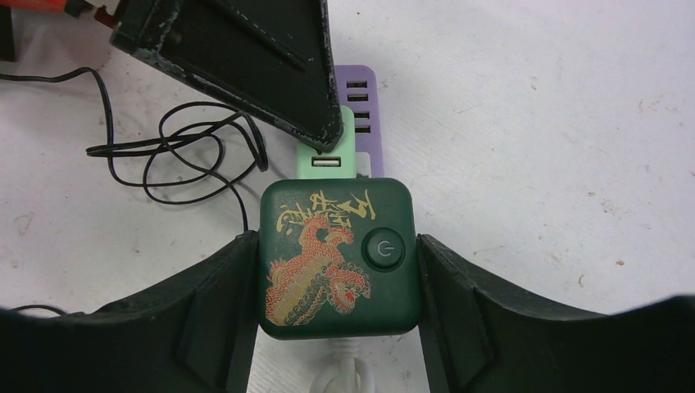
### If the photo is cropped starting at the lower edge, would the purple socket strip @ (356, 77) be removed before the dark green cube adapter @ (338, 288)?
no

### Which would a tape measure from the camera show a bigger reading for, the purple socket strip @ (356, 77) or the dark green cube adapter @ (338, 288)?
the purple socket strip

